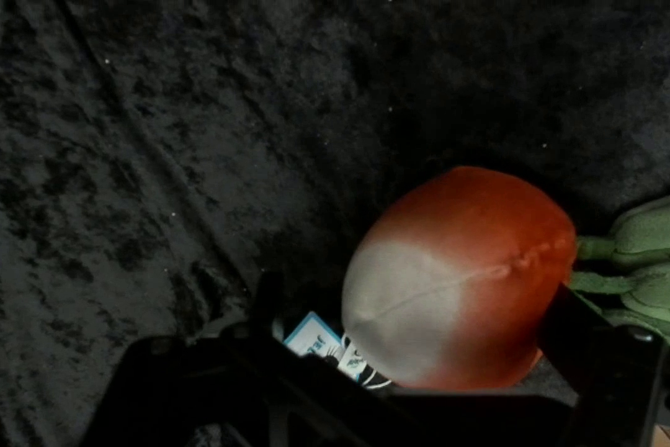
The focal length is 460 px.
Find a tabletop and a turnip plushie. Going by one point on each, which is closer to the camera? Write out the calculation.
Tabletop: pixel (107, 205), depth ~ 18.6 cm
Turnip plushie: pixel (466, 274), depth ~ 13.2 cm
Compare the depths: 13.2 < 18.6
Closer: turnip plushie
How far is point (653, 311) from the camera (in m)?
0.178
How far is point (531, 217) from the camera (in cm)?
13.6
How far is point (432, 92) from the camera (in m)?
0.162
